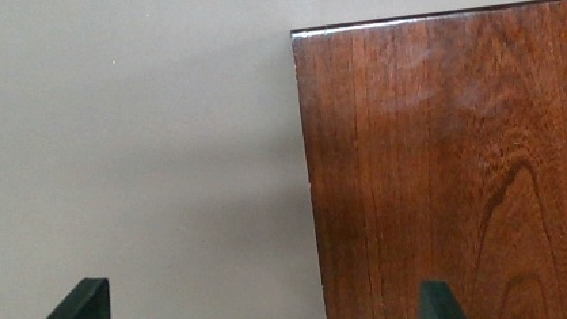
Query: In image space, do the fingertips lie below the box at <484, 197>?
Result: Yes.
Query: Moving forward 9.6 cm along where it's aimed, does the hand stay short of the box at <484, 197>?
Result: Yes.
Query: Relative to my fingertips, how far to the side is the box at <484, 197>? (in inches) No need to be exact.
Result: Right 6 in.
